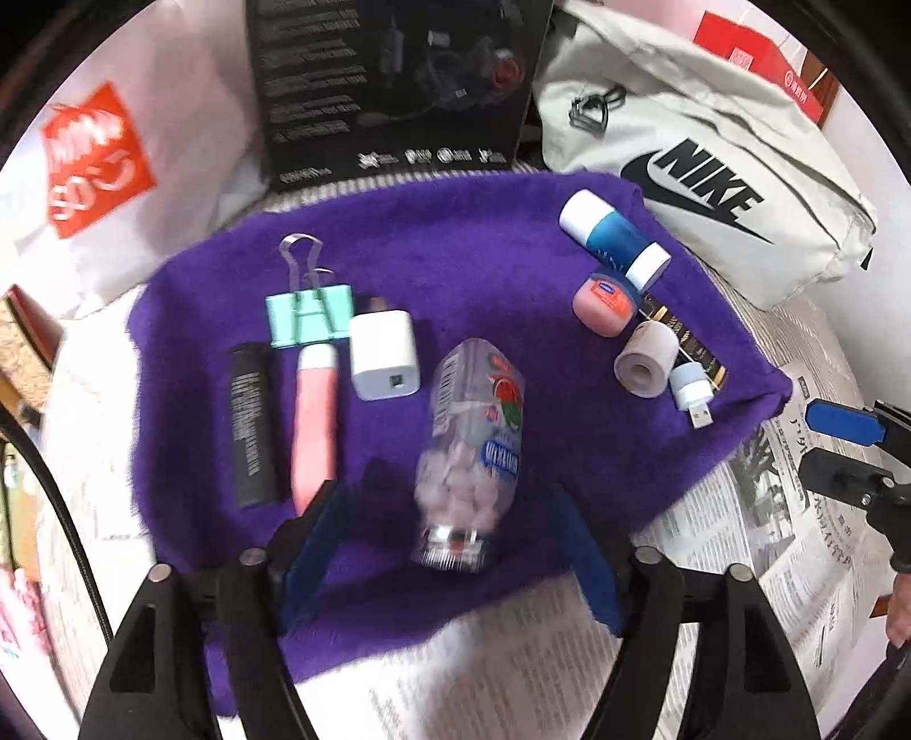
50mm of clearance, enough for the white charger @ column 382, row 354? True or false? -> True
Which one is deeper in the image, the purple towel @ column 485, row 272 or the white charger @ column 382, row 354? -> purple towel
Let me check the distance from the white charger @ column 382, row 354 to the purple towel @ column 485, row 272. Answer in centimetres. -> 9.5
